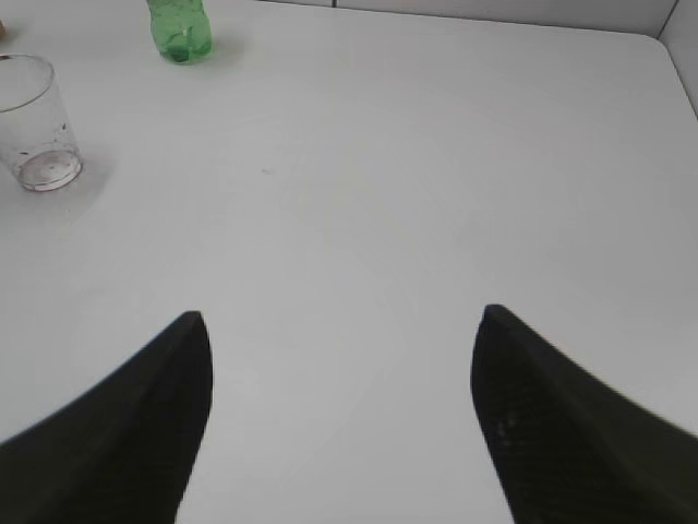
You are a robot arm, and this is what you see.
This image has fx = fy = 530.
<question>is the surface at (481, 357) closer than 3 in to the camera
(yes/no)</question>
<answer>No</answer>
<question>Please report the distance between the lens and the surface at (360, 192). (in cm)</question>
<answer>Depth: 45.1 cm.</answer>
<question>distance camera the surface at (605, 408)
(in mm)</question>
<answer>80 mm, roughly.</answer>
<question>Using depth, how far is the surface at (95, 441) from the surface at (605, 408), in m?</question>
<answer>0.072 m</answer>
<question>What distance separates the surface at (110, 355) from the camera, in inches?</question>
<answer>13.8 in from the camera.</answer>
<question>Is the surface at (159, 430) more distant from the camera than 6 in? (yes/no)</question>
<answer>No</answer>
